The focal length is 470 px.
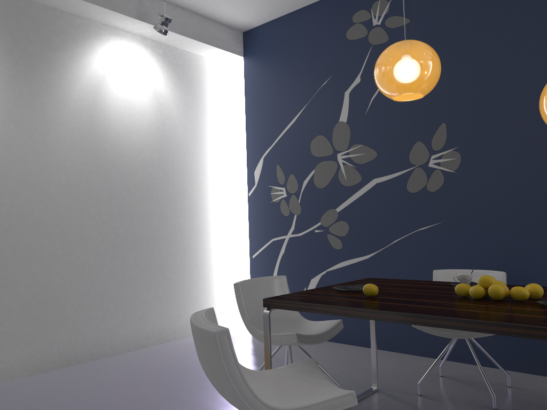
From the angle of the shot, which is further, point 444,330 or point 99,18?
point 99,18

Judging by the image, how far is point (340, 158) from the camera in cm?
470

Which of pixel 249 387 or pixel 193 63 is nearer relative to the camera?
pixel 249 387

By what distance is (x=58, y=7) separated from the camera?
14.0 feet

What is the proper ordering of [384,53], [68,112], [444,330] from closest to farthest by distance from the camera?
[384,53] < [444,330] < [68,112]

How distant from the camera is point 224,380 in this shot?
5.68 feet

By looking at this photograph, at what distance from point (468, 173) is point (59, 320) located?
12.1 feet

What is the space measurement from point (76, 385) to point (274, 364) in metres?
1.58

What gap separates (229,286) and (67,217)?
2.13 m

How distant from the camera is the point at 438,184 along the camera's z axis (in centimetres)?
405

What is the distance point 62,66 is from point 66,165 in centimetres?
90

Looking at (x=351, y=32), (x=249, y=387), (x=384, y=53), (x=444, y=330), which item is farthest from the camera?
(x=351, y=32)

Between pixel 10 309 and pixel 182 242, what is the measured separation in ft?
5.95

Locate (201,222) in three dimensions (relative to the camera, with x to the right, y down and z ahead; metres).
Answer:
(-0.82, 0.20, 5.39)

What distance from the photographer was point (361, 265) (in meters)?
4.53

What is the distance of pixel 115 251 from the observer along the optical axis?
4563mm

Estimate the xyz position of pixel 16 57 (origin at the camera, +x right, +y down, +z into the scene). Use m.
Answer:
(-2.16, -1.24, 3.98)

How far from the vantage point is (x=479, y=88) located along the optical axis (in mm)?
3832

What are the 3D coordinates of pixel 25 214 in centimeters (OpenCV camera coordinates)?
(-208, 8, 397)

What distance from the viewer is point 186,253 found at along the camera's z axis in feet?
17.1

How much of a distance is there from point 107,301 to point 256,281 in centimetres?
185

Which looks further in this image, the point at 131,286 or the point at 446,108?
the point at 131,286

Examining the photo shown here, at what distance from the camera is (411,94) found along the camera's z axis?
2.75m
